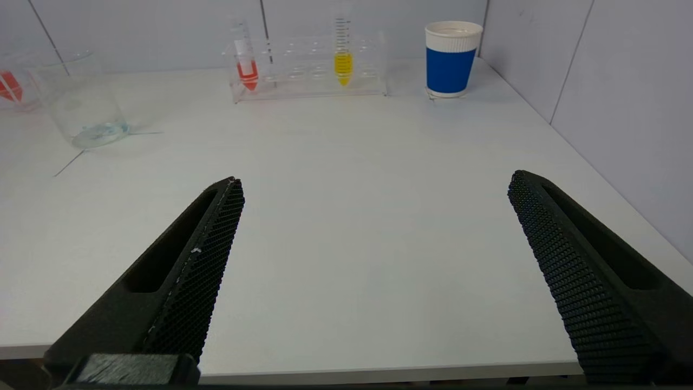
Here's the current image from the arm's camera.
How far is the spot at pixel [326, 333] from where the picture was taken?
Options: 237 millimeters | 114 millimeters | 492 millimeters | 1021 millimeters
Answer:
237 millimeters
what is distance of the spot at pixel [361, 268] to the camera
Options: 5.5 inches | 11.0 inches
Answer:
11.0 inches
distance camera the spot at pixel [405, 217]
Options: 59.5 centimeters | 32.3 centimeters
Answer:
32.3 centimeters
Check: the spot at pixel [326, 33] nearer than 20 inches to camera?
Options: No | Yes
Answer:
No
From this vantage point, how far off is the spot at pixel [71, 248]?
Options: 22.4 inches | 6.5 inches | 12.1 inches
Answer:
12.1 inches
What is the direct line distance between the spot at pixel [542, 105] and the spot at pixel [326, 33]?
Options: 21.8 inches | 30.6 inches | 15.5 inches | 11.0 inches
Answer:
15.5 inches
